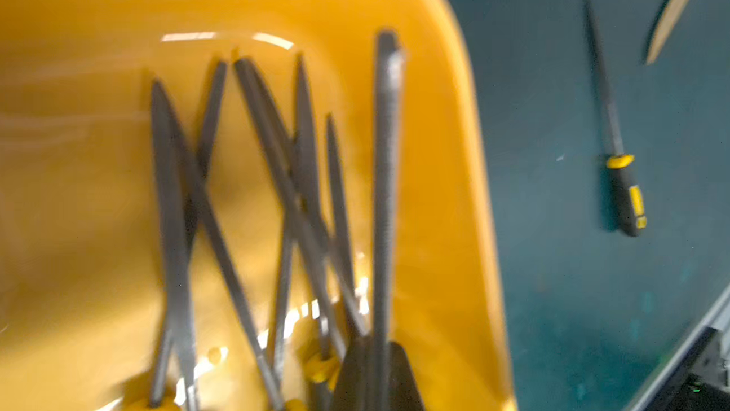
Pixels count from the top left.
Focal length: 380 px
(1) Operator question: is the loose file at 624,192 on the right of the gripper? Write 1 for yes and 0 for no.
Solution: 1
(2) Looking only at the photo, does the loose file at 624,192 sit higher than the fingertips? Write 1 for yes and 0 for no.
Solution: 1
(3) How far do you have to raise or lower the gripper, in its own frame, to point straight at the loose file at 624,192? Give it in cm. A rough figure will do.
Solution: down: 6cm
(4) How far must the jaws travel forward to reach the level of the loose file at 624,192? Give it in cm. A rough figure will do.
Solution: approximately 17cm
